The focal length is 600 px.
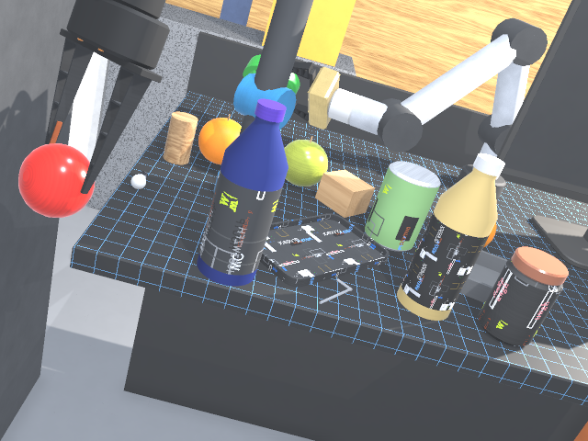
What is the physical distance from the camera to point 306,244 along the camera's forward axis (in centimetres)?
79.4

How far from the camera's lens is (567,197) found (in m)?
1.32

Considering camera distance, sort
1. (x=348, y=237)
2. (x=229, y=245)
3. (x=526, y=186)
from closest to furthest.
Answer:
1. (x=229, y=245)
2. (x=348, y=237)
3. (x=526, y=186)

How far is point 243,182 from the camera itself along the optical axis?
609 mm

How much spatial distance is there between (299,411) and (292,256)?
1.03 meters

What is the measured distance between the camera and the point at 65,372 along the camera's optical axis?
5.439 feet

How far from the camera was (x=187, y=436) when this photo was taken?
1593 millimetres

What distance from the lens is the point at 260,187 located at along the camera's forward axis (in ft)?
2.01

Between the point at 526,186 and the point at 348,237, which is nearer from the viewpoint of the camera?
the point at 348,237

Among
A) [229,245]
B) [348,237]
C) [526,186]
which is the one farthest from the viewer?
[526,186]

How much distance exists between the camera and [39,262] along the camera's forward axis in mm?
1336

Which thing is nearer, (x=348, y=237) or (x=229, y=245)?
(x=229, y=245)

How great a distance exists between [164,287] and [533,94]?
634mm

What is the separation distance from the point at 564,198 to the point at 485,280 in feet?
1.85

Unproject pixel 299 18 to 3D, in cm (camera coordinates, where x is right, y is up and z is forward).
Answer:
(0.7, 24.6, 73.7)

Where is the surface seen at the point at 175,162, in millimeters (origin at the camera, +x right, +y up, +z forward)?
(-180, 88, 903)

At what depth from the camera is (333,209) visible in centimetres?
92.1

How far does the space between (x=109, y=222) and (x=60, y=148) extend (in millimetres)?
189

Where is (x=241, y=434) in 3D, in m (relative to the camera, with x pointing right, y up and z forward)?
(-0.146, -0.590, 1.657)

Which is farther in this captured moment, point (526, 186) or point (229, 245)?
point (526, 186)

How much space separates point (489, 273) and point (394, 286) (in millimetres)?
184

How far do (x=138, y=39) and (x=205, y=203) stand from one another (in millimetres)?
354

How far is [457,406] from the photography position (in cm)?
163.8
